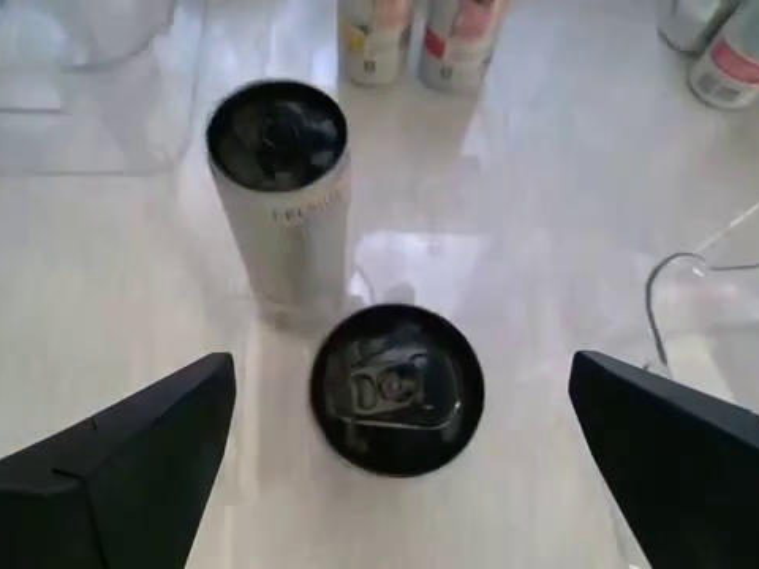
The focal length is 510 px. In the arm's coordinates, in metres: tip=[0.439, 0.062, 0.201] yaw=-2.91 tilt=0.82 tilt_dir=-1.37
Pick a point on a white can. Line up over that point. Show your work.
White can: at (367, 37)
Going straight down, the gripper lands at: (389, 421)
Gap right in the image ≈ -0.001 m
Gap up in the image ≈ 0.290 m
Image right, in the arm's axes = (cos(yaw), sin(yaw)) = (cos(-2.91), sin(-2.91)) = (-0.973, -0.230)
Image up, in the arm's axes = (-sin(yaw), cos(yaw)) = (0.230, -0.973)
Move = gap right · image right + gap up · image up = -0.001 · (-0.973, -0.230) + 0.290 · (0.230, -0.973) = (0.068, -0.282) m
New position = tip + move = (0.439, 0.062) + (0.068, -0.282) = (0.507, -0.220) m
Length of the move = √(0.068² + (-0.282)²) = 0.290 m
Lined up before moving (within 0.02 m)? 0.290 ≥ 0.02, so no
